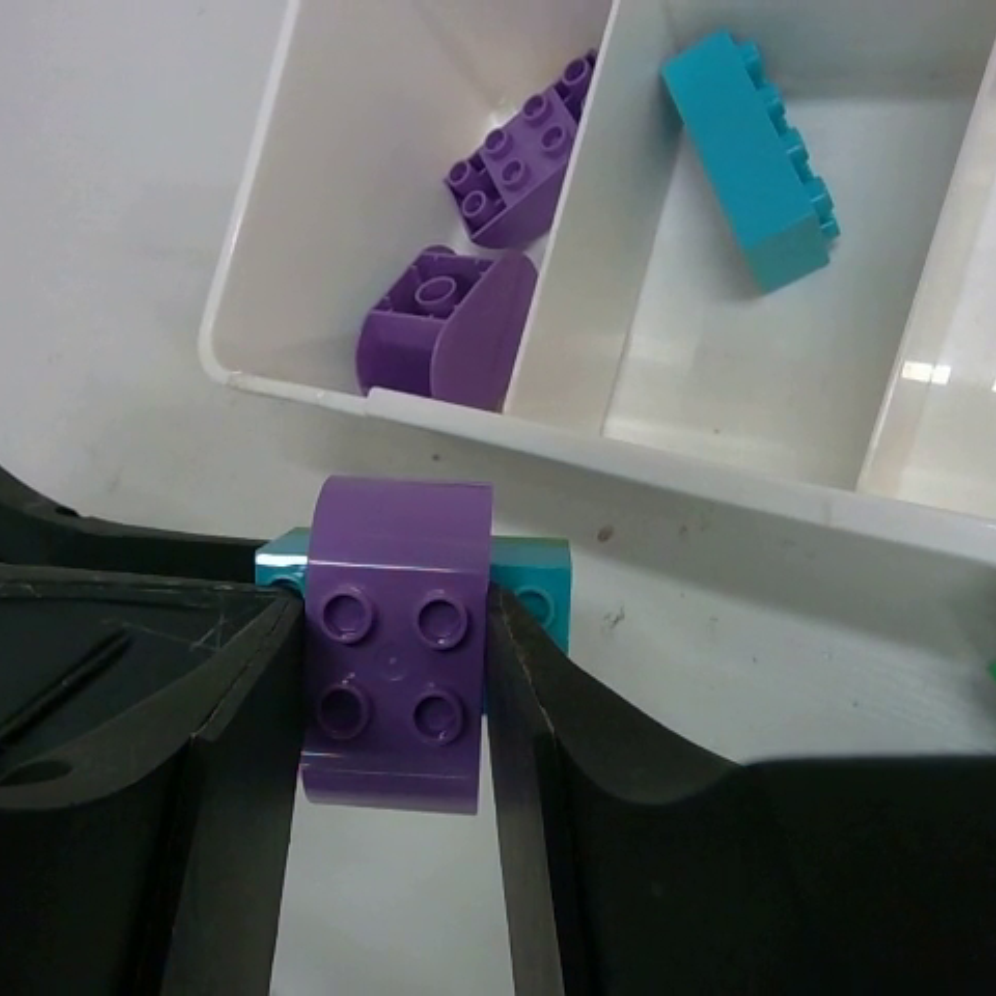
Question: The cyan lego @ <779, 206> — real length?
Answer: 6.8 centimetres

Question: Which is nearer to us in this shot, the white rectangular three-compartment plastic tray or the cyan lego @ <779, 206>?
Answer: the cyan lego

